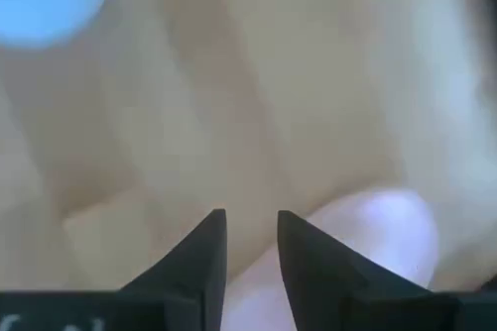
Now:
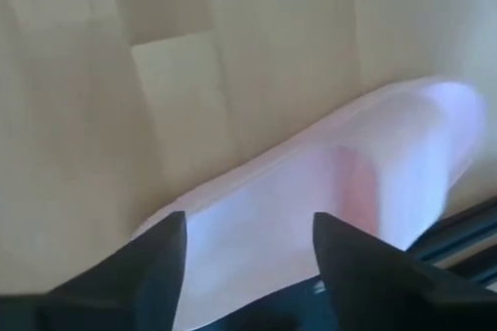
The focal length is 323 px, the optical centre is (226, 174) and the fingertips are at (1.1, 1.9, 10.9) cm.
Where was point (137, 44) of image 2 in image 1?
[69, 215]
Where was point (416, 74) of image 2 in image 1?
[357, 185]
